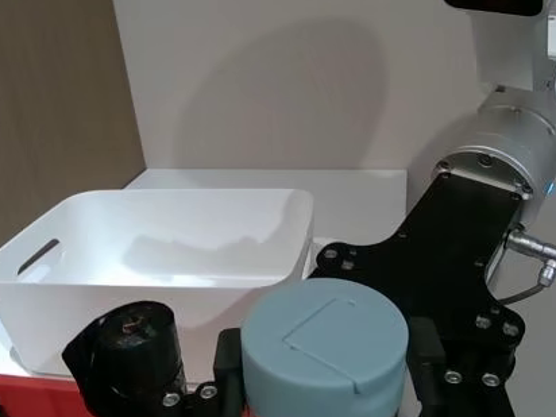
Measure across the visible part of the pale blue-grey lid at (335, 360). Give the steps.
Actual span ≈ 4.6 cm
Edge pixels: (243, 360), (404, 360)
Span in the image = 404 - 243 = 161 px
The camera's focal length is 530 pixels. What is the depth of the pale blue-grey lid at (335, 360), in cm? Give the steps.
Depth = focal length * actual span / span in the image = 530 * 4.6 / 161 = 15.1 cm
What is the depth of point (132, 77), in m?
0.940
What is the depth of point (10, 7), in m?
0.669
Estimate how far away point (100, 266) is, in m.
0.646
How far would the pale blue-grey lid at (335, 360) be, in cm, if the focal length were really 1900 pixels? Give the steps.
Depth = focal length * actual span / span in the image = 1900 * 4.6 / 161 = 54.3 cm
